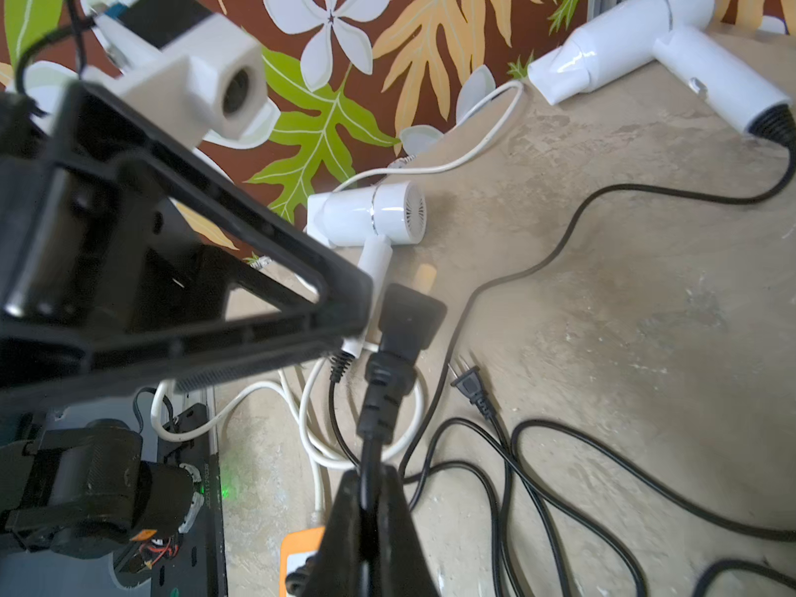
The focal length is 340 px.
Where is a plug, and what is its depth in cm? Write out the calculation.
Location: (469, 382)
Endpoints: (450, 362), (492, 403)
Size in the image = √((492 - 450)² + (403 - 362)²) = 59 px
Physical size ≈ 5.0 cm
Depth = focal length × physical size / size in the image = 340 × 5.0 / 59 = 28.8 cm
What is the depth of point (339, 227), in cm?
41.0
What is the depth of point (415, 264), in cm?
39.1
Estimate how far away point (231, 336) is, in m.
0.078
